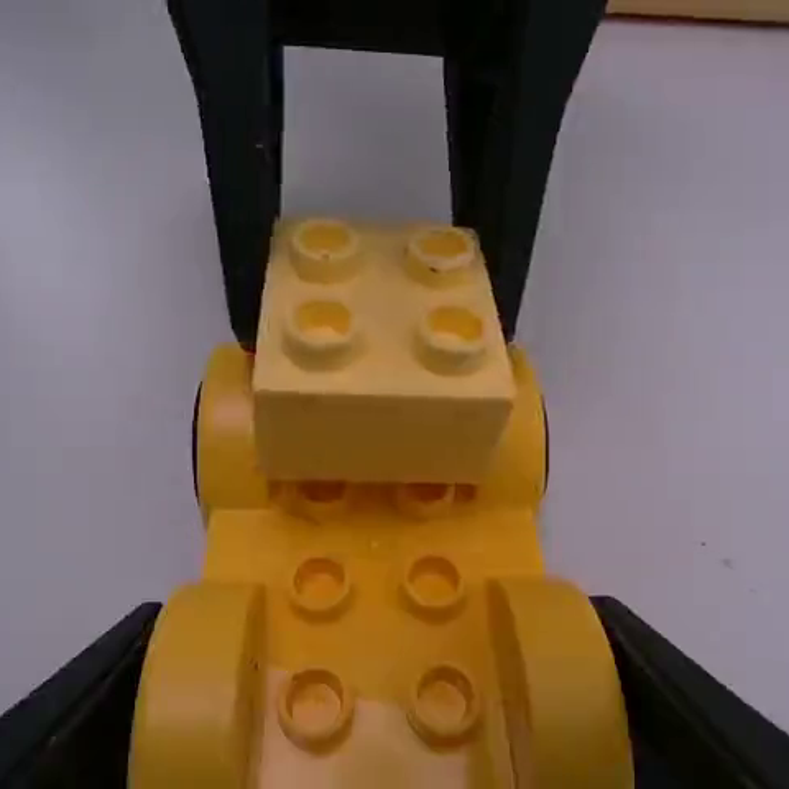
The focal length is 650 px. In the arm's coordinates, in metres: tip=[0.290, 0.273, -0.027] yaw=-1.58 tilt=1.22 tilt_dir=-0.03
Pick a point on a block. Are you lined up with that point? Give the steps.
Block: pixel (382, 378)
Going straight down, the gripper lands at: (384, 638)
Gap right in the picture ≈ -0.001 m
Gap up in the picture ≈ 0.017 m
Picture right, in the arm's axes = (cos(yaw), sin(yaw)) = (cos(-1.58), sin(-1.58)) = (-0.009, -1.000)
Picture up, in the arm's axes = (-sin(yaw), cos(yaw)) = (1.000, -0.009)
Move = gap right × picture right + gap up × picture up = -0.001 × (-0.009, -1.000) + 0.017 × (1.000, -0.009) = (0.017, 0.001) m
Goal = tip + move = (0.290, 0.273) + (0.017, 0.001) = (0.307, 0.274) m
Length of the move = √(0.017² + 0.001²) = 0.017 m
Lined up (within 0.02 m)? 0.017 < 0.02, so yes
